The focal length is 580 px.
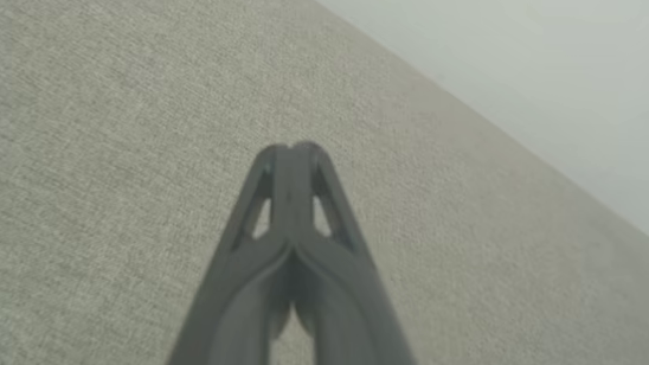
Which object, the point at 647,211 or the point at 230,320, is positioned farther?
the point at 647,211

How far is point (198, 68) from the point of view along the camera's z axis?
28.7cm

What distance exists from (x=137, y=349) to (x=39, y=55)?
12.5 cm

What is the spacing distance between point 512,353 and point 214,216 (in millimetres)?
169

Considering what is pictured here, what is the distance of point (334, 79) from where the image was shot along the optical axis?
367 mm

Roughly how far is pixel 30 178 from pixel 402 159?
0.704 feet

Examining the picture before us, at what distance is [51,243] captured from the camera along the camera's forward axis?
0.621 ft

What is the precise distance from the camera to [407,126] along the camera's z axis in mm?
385

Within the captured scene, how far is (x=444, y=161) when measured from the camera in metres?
0.386

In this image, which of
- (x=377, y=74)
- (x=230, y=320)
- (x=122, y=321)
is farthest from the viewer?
(x=377, y=74)

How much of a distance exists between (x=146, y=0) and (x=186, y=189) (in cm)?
12.2

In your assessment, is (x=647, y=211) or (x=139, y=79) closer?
(x=139, y=79)

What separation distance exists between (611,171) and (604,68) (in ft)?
0.538

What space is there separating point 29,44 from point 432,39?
50.7 centimetres

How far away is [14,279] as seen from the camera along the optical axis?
17.7cm

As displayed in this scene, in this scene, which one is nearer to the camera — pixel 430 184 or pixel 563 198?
pixel 430 184

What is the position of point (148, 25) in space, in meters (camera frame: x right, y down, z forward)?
(-0.088, -0.079, 0.284)

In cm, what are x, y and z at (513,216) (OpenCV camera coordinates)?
(12.6, 2.1, 40.0)

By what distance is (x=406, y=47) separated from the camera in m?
0.667

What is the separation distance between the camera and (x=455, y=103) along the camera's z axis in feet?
1.540

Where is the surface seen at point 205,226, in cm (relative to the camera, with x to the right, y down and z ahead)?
(-4.7, 1.7, 23.0)

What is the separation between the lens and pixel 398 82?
428mm

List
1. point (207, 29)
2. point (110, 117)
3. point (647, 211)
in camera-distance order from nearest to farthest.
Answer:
point (110, 117) → point (207, 29) → point (647, 211)
